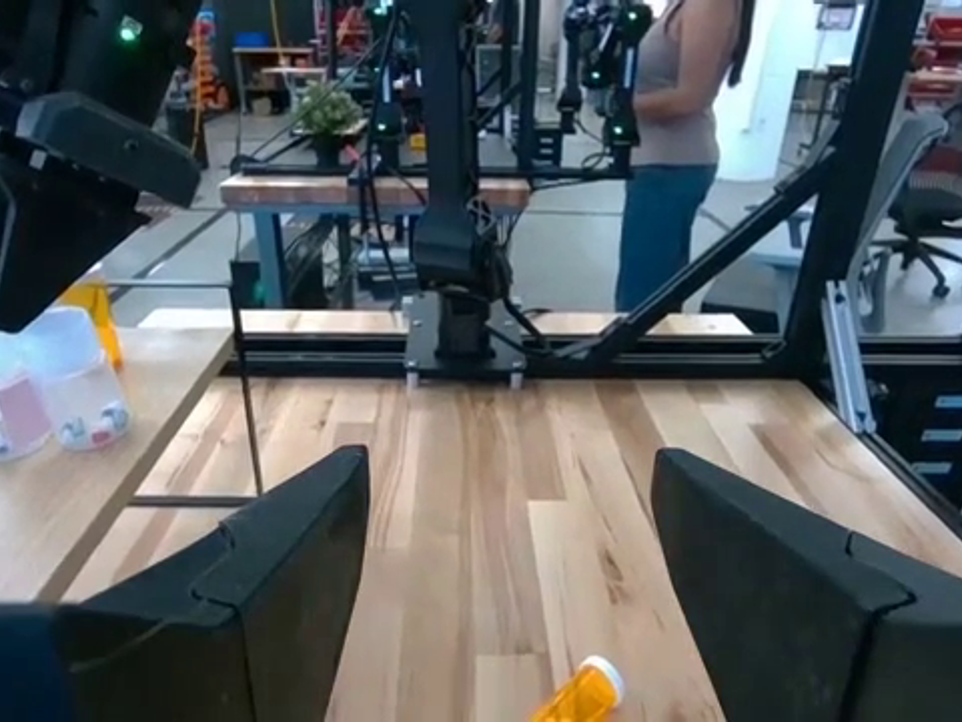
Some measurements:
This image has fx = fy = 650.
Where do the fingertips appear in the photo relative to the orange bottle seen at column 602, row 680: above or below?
above
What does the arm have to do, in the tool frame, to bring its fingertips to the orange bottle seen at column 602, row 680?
right: 0.062 m, down: 0.217 m and forward: 0.167 m
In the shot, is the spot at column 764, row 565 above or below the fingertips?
below
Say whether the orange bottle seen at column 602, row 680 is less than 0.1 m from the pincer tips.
no
